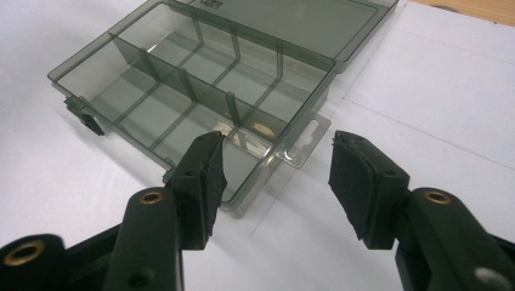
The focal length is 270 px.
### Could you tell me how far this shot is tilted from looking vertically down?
30°

